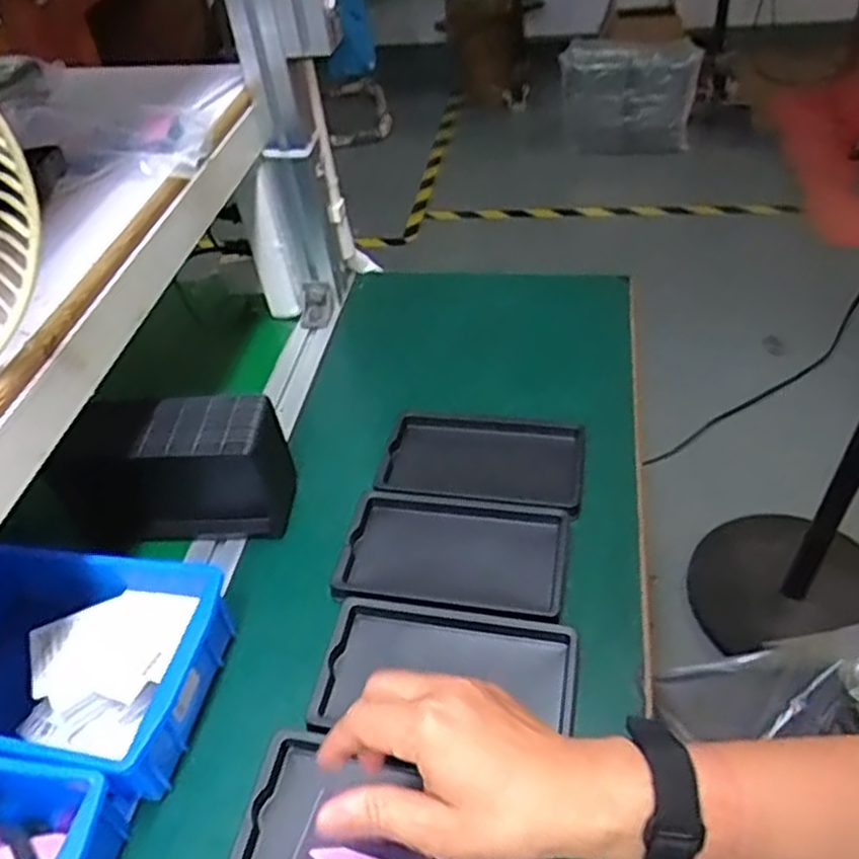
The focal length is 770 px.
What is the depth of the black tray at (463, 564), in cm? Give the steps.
Endpoints: (346, 543), (565, 568)
Actual span ≈ 16.3 cm
Span in the image = √((565 - 346)² + (568 - 543)²) = 220 px
Depth = focal length · actual span / span in the image = 770 · 16.3 / 220 = 57.0 cm
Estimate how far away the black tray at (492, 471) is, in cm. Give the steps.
Endpoints: (388, 446), (583, 471)
Actual span ≈ 16.3 cm
Span in the image = √((583 - 388)² + (471 - 446)²) = 197 px
Depth = focal length · actual span / span in the image = 770 · 16.3 / 197 = 63.7 cm
